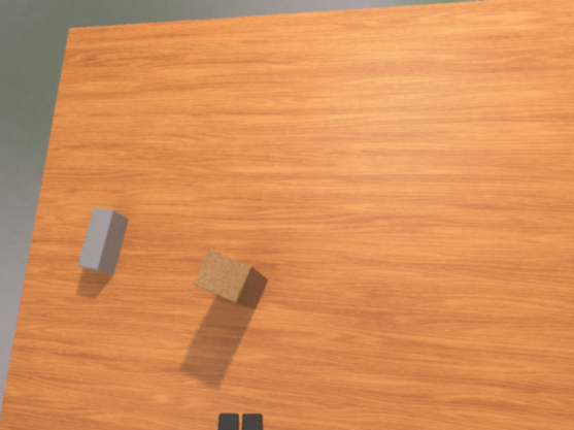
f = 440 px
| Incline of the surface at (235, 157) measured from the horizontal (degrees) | 0 |
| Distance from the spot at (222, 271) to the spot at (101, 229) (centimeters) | 18.7 |
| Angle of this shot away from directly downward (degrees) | 17 |
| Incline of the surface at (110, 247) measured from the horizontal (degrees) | 90 |
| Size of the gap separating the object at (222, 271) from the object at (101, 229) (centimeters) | 14.0 |
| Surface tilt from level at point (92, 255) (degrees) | 0 |
